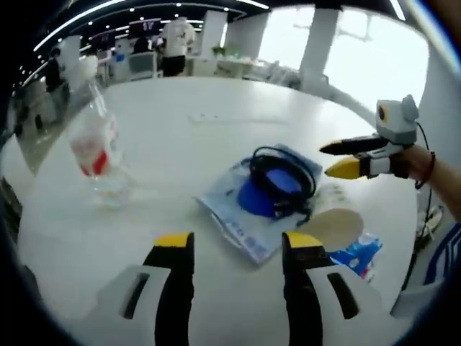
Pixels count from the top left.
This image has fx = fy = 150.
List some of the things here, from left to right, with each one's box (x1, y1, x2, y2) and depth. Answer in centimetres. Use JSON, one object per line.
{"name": "blue and white plastic packet", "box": [197, 144, 323, 265], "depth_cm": 16.3}
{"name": "green potted plant", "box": [212, 45, 226, 57], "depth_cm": 257.0}
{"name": "blue round object", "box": [237, 169, 301, 218], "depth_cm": 19.1}
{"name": "black coiled cable", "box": [249, 146, 316, 218], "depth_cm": 17.8}
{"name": "white paper cup", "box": [297, 184, 364, 252], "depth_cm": 13.3}

